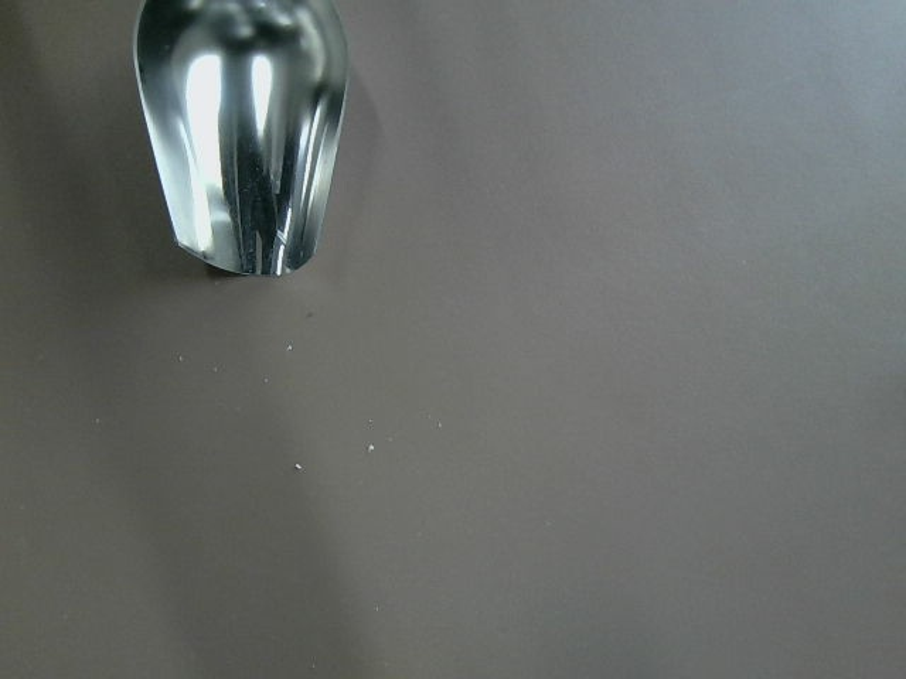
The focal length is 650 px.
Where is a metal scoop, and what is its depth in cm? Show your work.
Pixel: (244, 135)
Endpoints: (149, 138), (339, 138)
Size in the image = 339 − 149 = 190 px
Physical size ≈ 8.7 cm
Depth = focal length × physical size / size in the image = 650 × 8.7 / 190 = 29.8 cm
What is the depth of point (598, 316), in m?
0.348
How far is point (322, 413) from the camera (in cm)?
34.6
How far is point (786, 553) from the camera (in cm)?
35.8
